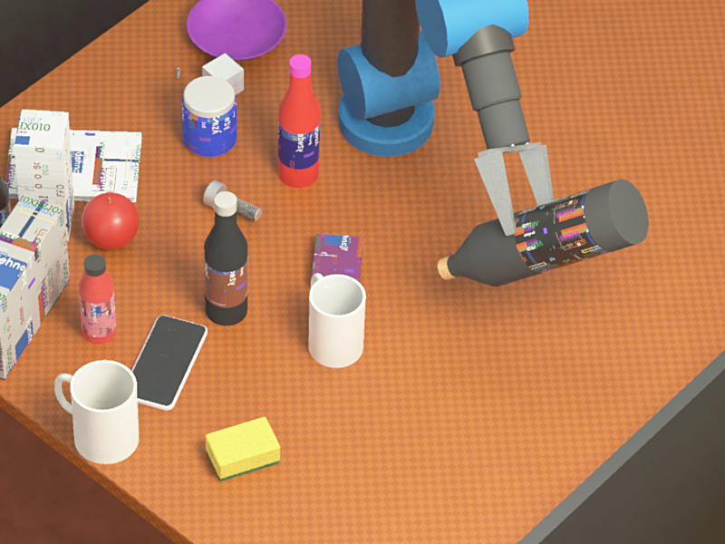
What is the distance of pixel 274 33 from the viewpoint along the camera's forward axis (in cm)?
454.8

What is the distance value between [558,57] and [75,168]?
766 mm

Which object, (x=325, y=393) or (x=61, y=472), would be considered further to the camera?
(x=61, y=472)

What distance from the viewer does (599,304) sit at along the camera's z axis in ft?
13.867

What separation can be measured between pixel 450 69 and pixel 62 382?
0.829 m

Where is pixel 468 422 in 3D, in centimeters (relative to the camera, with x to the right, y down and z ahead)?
(14.6, 20.6, 408.1)

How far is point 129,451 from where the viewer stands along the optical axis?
13.188 feet

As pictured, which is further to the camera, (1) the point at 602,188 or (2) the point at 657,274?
(2) the point at 657,274

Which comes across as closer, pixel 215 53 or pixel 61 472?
pixel 215 53

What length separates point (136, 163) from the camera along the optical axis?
436.4 centimetres

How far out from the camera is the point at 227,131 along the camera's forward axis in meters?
4.358

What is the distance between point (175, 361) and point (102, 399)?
133 mm

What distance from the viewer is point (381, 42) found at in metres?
4.264

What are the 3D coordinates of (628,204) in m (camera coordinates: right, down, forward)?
(0.346, -0.088, 3.873)

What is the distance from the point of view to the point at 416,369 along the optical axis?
162.96 inches

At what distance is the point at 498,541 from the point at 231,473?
1.216 feet

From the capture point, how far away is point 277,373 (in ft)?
13.543
